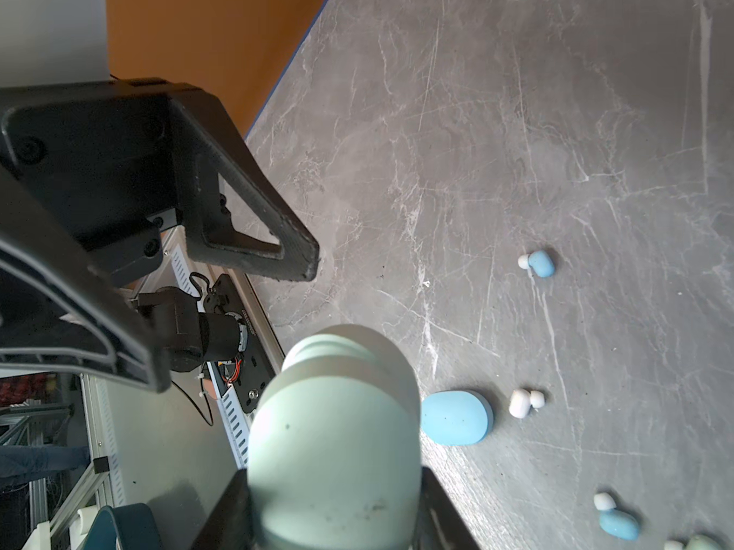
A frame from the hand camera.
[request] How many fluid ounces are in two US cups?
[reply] 16 fluid ounces
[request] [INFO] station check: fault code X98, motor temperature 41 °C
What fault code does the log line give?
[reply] The log line gives fault code X98.
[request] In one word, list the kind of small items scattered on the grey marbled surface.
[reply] Earbuds
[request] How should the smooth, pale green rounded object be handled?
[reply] Hold it gently but securely by its sides so it doesn't slip or get scratched.
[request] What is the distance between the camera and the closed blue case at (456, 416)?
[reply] 307 millimeters.
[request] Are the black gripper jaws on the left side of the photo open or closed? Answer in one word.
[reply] Open
